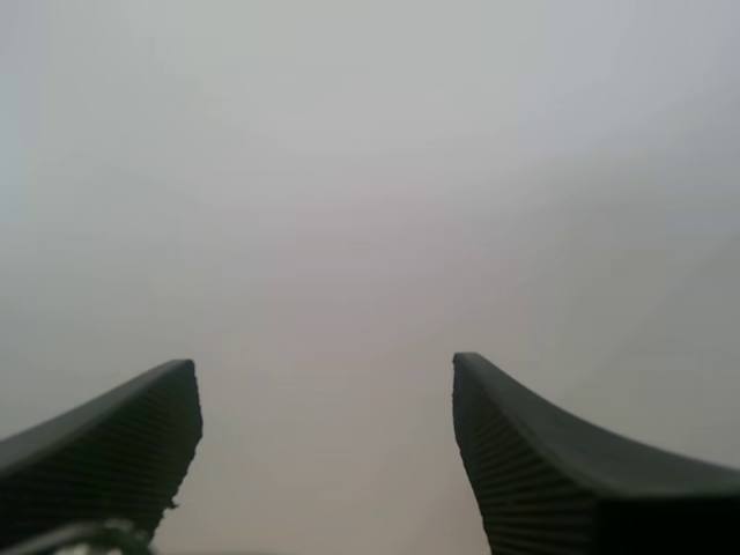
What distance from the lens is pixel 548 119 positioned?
18.41 inches

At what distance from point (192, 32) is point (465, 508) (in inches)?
23.21

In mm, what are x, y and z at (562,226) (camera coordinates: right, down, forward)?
(196, -53, 477)

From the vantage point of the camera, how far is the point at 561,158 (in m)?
0.472

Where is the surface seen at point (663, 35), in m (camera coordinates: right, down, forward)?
(0.294, -0.249, 0.459)

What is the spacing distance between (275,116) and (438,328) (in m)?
0.286

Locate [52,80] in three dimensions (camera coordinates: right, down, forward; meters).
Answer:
(-0.351, -0.211, 0.480)

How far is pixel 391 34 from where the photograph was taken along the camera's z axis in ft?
1.521

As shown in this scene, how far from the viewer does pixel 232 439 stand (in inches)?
19.62

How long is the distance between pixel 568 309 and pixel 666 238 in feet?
0.422

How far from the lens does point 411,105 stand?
0.471 meters

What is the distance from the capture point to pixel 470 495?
488mm

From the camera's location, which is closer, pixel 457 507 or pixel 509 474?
pixel 509 474

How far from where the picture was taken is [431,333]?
1.595ft

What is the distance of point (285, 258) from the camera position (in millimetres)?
487

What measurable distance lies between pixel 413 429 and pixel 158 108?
0.443m

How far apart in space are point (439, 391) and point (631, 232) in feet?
0.872

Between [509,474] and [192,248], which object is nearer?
[509,474]

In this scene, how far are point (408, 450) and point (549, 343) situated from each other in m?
0.192

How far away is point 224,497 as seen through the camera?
0.501m
